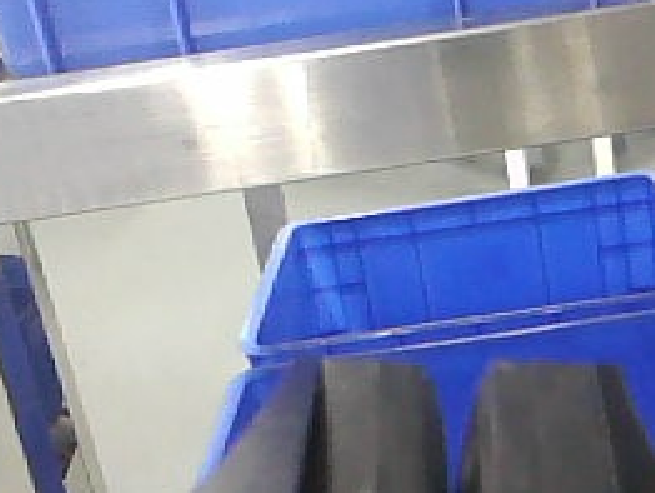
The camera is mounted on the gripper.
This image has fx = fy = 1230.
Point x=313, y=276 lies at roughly 134.4 centimeters from the camera.
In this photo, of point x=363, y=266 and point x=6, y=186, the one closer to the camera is point x=6, y=186.
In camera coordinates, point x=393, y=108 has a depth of 56.1 centimeters.
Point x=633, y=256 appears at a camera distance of 133.8 centimeters.
